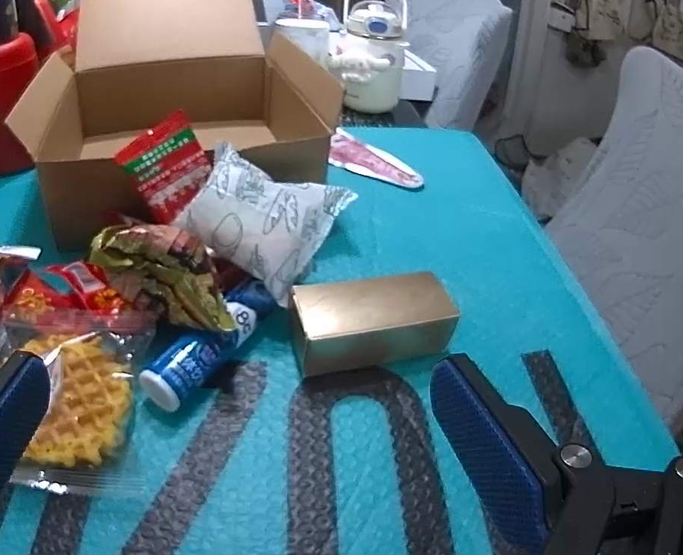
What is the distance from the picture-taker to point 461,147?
54.1cm

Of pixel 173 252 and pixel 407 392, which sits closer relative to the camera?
pixel 173 252

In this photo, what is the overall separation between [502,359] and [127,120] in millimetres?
480

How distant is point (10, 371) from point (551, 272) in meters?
0.39

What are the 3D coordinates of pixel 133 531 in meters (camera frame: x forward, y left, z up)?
(0.185, 0.092, -0.128)

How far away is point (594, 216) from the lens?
0.64 m

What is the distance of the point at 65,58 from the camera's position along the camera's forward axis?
17.95 inches

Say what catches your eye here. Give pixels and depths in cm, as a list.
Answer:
- gold box (374,321): 27.2 cm
- white pillow pack (269,221): 27.8 cm
- teal mat (251,532): 19.9 cm
- blue tube (202,355): 25.0 cm
- wrapped waffle (81,401): 20.7 cm
- red-green packet (164,166): 29.5 cm

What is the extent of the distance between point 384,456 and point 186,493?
10.6 cm

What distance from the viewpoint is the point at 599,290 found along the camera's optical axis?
0.60 metres

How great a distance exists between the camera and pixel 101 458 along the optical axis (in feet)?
0.69

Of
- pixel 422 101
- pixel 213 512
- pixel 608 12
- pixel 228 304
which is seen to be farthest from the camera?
pixel 608 12

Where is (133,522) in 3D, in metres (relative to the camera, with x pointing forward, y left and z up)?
(0.189, 0.093, -0.125)

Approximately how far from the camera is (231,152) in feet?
0.99

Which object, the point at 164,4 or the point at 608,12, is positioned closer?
the point at 164,4

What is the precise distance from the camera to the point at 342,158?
49.6 cm

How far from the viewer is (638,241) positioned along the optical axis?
559mm

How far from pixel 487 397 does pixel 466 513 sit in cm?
16.3
